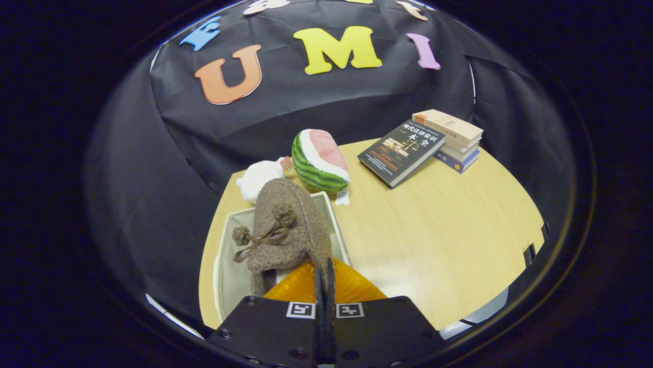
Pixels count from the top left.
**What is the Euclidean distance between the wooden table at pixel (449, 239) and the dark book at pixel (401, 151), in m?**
0.330 metres

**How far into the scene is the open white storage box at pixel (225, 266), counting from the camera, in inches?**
7.5 inches

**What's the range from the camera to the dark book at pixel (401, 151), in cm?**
47.2 centimetres

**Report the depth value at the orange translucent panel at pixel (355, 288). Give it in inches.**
3.4 inches

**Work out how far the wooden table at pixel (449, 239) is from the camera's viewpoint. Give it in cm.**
28.6 centimetres

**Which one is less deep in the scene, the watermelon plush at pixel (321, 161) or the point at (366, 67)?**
the watermelon plush at pixel (321, 161)

